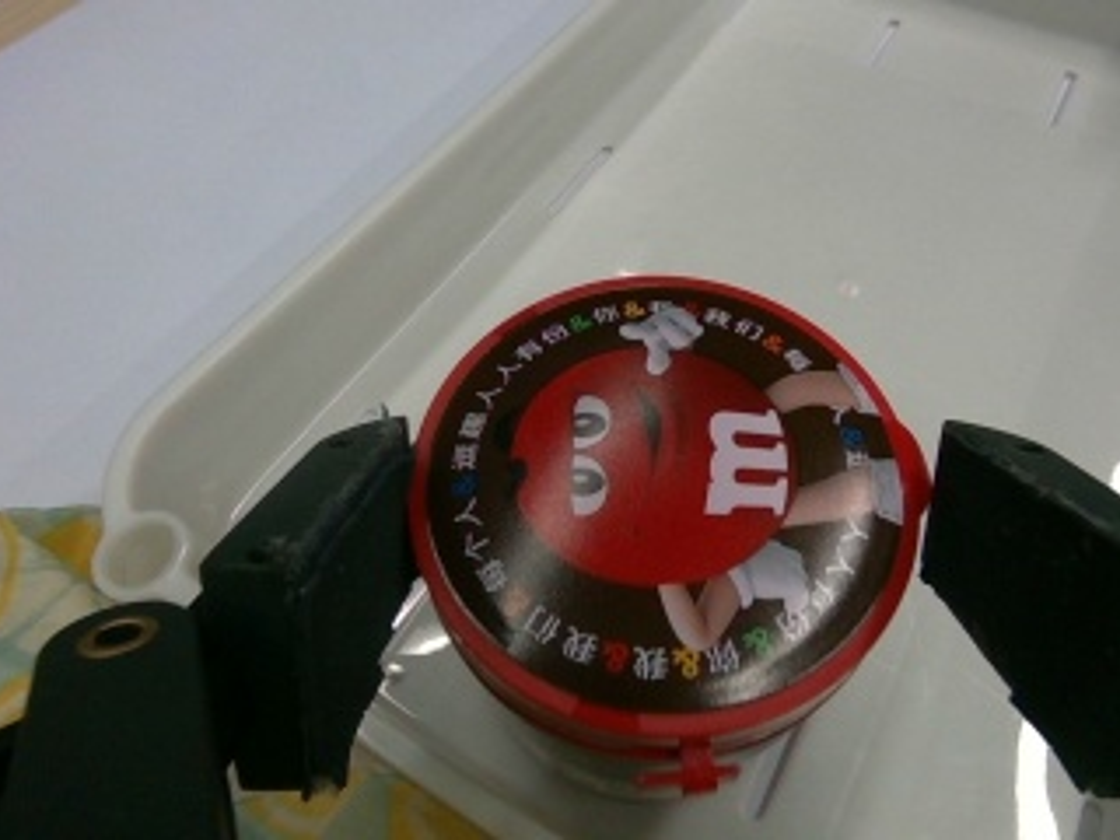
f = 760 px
The real width of the round red-lidded tin is roughly 5.8 cm.
